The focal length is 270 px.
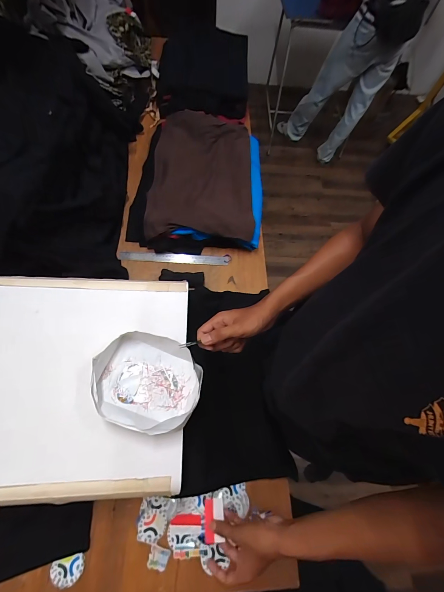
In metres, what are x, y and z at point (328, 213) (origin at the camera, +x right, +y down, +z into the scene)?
(0.795, -0.622, 1.980)

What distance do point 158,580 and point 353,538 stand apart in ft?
1.323

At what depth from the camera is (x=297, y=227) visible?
187.5 cm

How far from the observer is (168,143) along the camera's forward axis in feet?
2.979

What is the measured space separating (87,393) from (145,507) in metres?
0.284

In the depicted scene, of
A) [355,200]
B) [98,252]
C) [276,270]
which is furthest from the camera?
[355,200]

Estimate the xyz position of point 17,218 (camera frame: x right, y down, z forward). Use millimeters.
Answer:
(-444, -171, 587)

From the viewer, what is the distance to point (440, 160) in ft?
0.844

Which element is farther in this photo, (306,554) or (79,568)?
(79,568)

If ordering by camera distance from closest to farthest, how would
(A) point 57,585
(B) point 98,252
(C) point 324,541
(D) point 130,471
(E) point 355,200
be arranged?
1. (C) point 324,541
2. (D) point 130,471
3. (A) point 57,585
4. (B) point 98,252
5. (E) point 355,200

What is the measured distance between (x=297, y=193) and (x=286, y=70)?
0.863 m

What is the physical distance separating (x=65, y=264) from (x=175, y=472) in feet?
1.804

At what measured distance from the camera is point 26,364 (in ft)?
1.722

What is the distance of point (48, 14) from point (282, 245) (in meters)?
1.452

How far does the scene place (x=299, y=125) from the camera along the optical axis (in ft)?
6.895

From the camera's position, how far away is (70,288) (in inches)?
22.78

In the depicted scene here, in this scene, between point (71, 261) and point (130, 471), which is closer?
point (130, 471)

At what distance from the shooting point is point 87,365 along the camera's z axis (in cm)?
54.2

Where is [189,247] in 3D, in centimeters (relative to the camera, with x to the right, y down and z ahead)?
(-10.0, -15.1, 82.5)

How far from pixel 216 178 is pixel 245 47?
0.920 m

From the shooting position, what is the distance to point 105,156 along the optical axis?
32.29 inches

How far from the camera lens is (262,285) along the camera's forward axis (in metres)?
0.809

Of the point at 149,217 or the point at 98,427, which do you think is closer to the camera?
the point at 98,427
